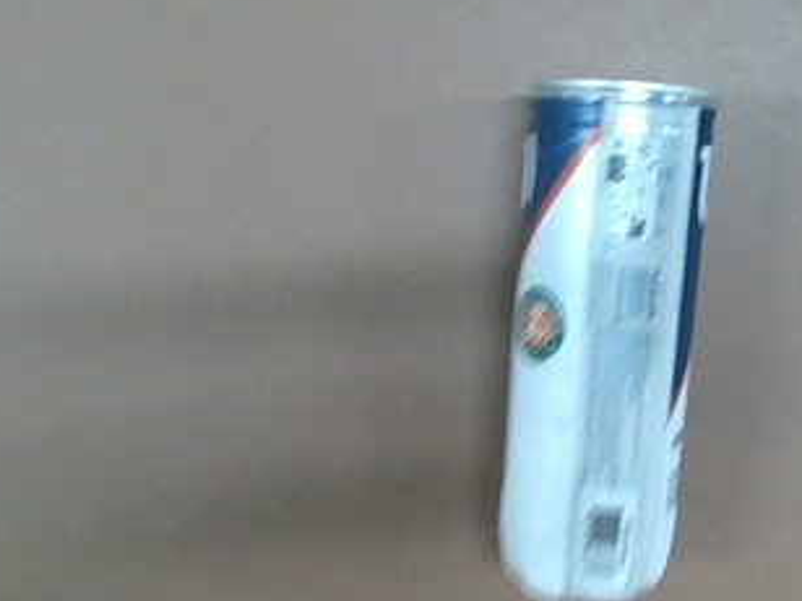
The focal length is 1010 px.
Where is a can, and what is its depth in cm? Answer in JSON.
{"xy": [613, 199], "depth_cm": 37.9}
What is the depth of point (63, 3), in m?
0.436
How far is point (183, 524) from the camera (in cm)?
48.8
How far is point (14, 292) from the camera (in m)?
0.465
